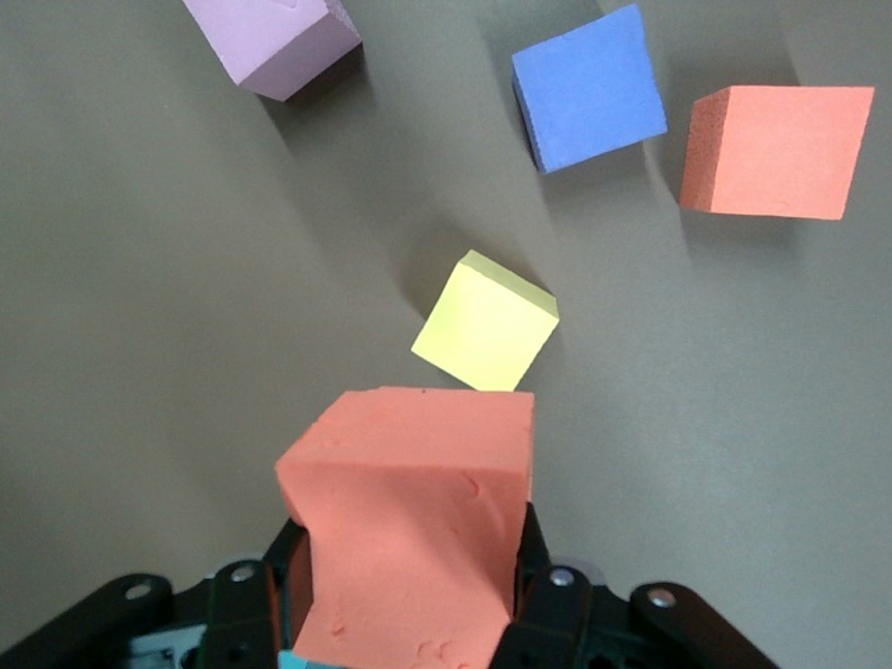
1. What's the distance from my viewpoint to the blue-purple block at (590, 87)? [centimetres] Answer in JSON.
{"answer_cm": 26.1}
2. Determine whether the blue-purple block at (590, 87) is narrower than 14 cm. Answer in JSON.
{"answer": true}
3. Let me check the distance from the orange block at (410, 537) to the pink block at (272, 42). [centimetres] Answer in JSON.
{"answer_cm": 25.9}
